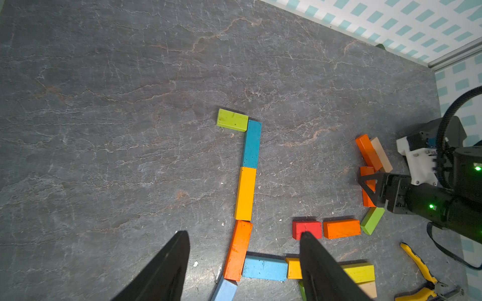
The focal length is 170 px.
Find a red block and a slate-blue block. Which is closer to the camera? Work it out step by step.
Red block: pixel (312, 225), depth ~ 34.4 cm
Slate-blue block: pixel (261, 268), depth ~ 30.1 cm
Depths: 30.1 < 34.4
Answer: slate-blue block
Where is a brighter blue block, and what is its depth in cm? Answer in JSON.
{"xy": [226, 287], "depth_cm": 27.9}
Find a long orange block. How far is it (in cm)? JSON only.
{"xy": [243, 227], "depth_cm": 30.2}
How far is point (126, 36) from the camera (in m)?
0.309
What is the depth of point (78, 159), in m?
0.259
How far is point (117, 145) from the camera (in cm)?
27.7
